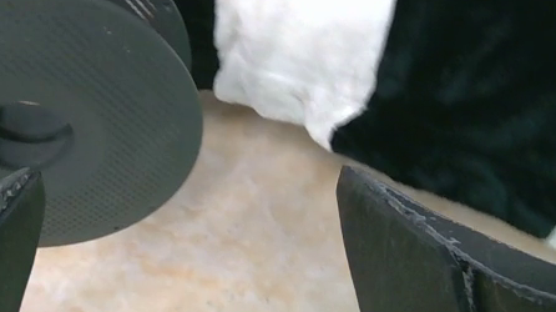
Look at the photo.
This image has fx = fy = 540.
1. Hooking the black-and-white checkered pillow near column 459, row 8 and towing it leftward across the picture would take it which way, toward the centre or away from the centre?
toward the centre
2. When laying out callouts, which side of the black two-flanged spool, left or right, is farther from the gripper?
left
